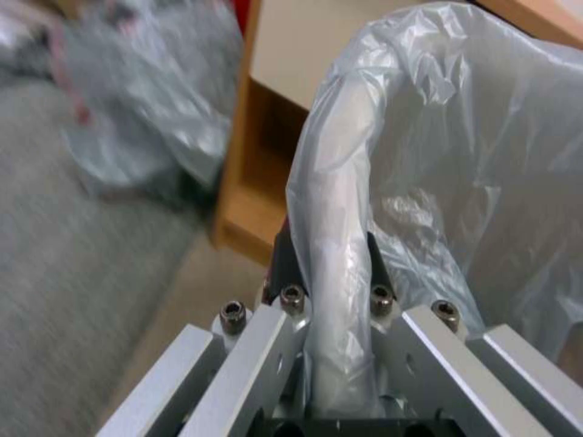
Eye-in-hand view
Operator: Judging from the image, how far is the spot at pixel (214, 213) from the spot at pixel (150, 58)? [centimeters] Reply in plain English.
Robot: The spot at pixel (214, 213) and the spot at pixel (150, 58) sit about 23.7 centimetres from each other.
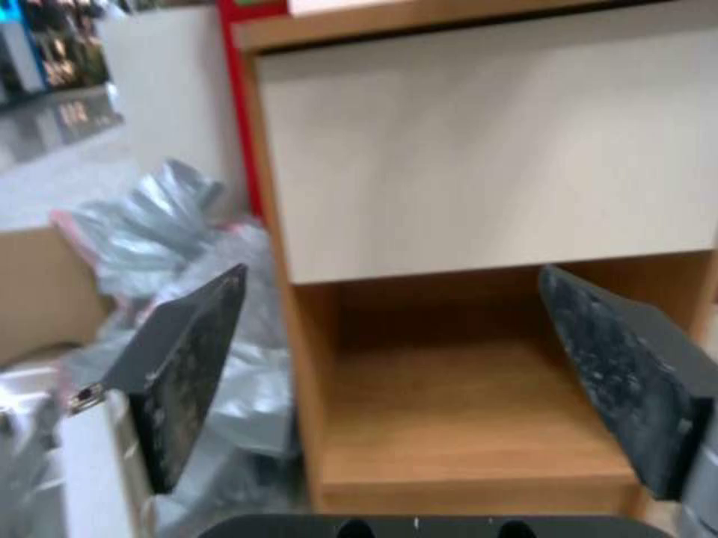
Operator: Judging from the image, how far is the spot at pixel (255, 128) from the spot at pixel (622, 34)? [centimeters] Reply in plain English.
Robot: The spot at pixel (255, 128) and the spot at pixel (622, 34) sit about 26.3 centimetres from each other.
